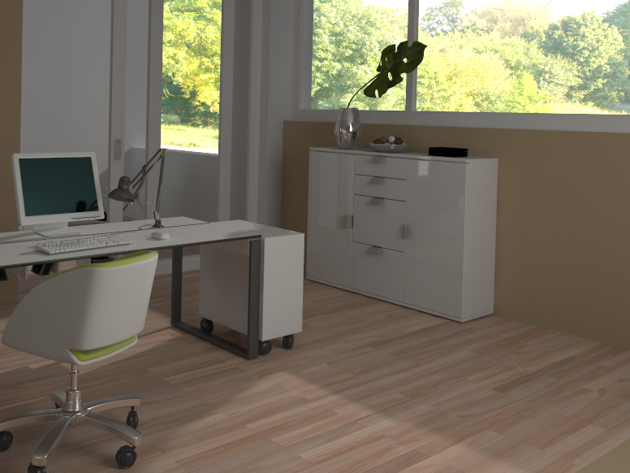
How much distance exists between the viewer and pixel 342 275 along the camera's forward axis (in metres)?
5.72

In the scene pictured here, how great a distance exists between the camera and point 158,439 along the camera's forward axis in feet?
10.2

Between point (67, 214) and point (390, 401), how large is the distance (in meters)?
1.90

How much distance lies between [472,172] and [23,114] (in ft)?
17.2

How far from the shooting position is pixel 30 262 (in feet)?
10.2

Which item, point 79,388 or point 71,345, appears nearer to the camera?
point 71,345

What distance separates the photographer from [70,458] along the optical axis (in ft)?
9.57

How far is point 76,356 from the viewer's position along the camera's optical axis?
8.92ft

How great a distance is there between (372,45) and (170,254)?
246cm

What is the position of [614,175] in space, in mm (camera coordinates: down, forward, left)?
(-380, 4464, -1831)

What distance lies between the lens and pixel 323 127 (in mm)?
6228

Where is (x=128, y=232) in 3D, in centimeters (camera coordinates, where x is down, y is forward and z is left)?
(-2, 392, 102)

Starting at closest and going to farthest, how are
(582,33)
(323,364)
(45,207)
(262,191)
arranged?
(45,207)
(323,364)
(582,33)
(262,191)

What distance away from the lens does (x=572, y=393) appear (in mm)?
3825

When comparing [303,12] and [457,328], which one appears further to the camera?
[303,12]

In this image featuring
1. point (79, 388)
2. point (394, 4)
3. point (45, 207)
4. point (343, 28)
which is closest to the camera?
point (79, 388)

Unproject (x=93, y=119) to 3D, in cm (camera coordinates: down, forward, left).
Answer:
(-138, 829, 264)

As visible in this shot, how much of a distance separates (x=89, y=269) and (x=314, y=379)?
63.4 inches

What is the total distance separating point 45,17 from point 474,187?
17.8 feet

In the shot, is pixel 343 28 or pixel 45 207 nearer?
pixel 45 207

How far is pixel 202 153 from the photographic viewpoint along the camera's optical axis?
6.14 m

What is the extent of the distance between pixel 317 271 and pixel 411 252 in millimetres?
1002

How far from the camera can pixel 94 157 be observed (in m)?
3.95
